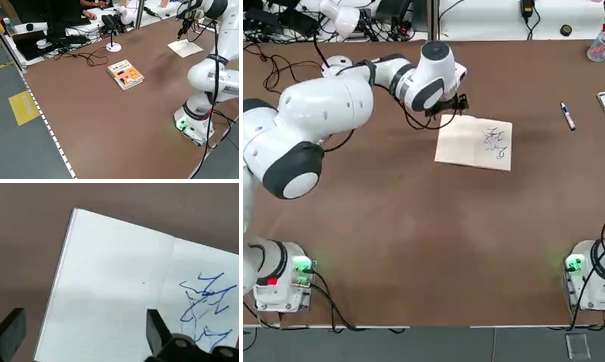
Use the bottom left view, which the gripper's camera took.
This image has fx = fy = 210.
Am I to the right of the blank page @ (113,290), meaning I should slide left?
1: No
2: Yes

1

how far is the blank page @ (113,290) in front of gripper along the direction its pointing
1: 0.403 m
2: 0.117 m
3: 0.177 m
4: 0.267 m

2

